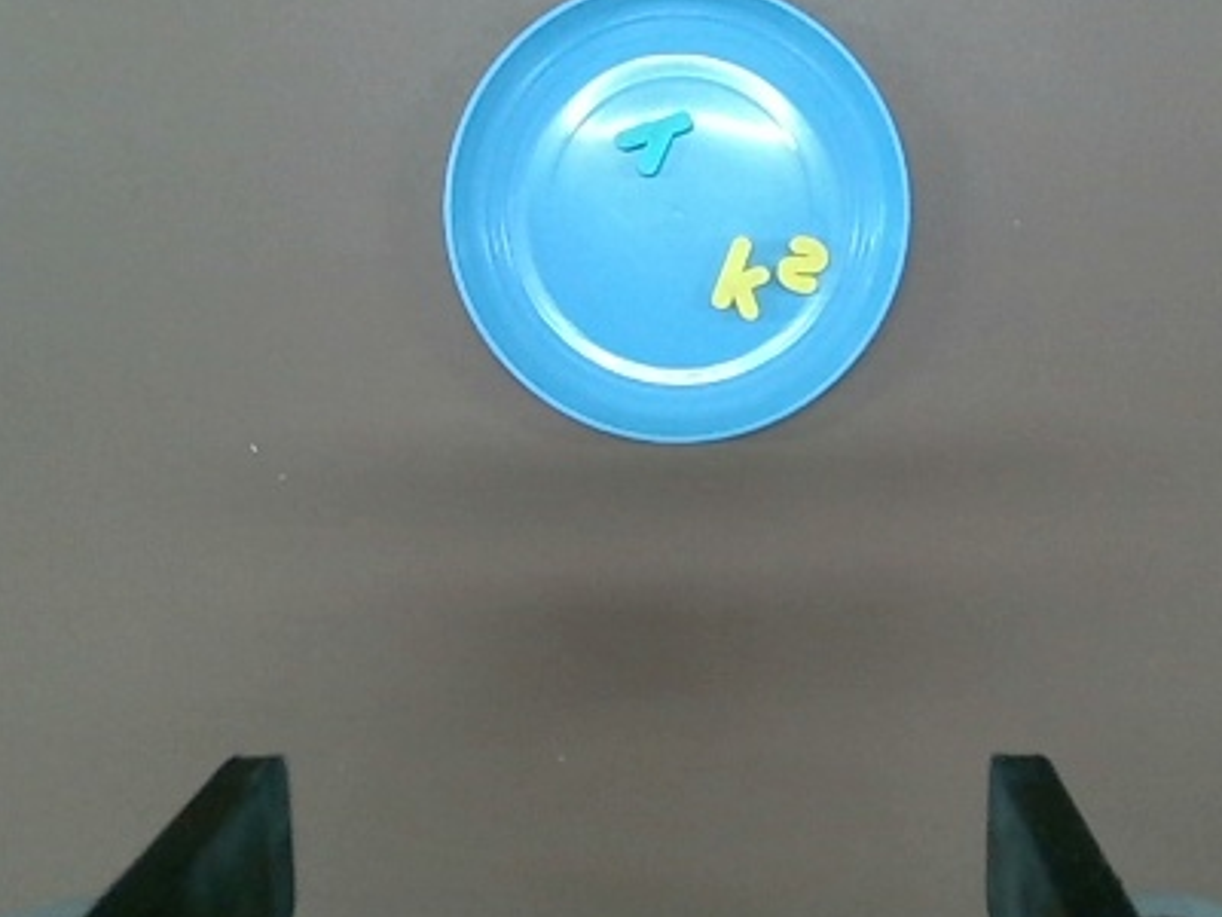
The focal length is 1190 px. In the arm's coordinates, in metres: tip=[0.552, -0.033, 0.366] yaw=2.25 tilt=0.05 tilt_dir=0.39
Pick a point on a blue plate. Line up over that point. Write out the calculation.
Blue plate: pixel (679, 206)
Spot straight below the gripper: (707, 363)
Error right in the image ≈ -0.011 m
Error up in the image ≈ 0.069 m
Image right, in the arm's axes = (cos(yaw), sin(yaw)) = (cos(2.25), sin(2.25)) = (-0.628, 0.778)
Image up, in the arm's axes = (-sin(yaw), cos(yaw)) = (-0.778, -0.628)
Move = error right × image right + error up × image up = -0.011 × (-0.628, 0.778) + 0.069 × (-0.778, -0.628) = (-0.047, -0.052) m
Target = tip + move = (0.552, -0.033) + (-0.047, -0.052) = (0.505, -0.085) m
Length of the move = √((-0.047)² + (-0.052)²) = 0.070 m
Lined up before moving (within 0.02 m)? 0.070 ≥ 0.02, so no
